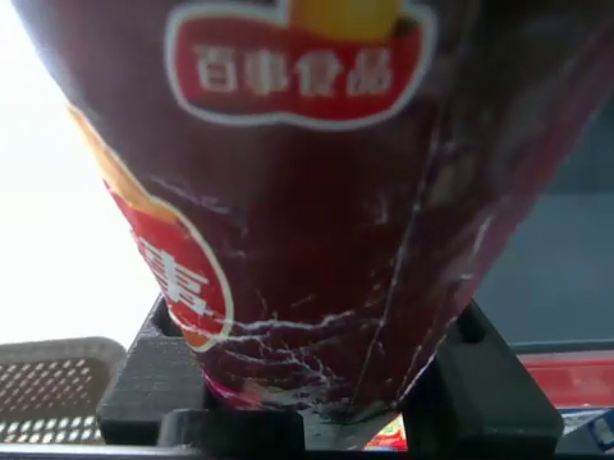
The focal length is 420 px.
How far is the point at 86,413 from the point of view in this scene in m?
0.349

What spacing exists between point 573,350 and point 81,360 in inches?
13.73

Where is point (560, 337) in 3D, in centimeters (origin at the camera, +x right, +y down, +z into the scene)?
(16.3, 7.0, 28.1)

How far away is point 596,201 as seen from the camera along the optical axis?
1.223 ft

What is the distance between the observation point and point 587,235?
0.344m

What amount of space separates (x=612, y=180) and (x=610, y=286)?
130 mm

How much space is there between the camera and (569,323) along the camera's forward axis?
289mm

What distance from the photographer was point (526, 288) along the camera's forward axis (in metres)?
0.307

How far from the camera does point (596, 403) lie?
0.292 m

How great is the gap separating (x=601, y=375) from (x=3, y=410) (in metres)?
0.455

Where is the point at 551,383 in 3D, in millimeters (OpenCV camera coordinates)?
(157, 100, 280)

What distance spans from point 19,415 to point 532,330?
0.412 meters

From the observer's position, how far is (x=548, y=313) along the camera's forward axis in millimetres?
293

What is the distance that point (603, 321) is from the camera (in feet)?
0.957

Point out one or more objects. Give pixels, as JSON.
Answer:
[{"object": "can", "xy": [347, 192]}]
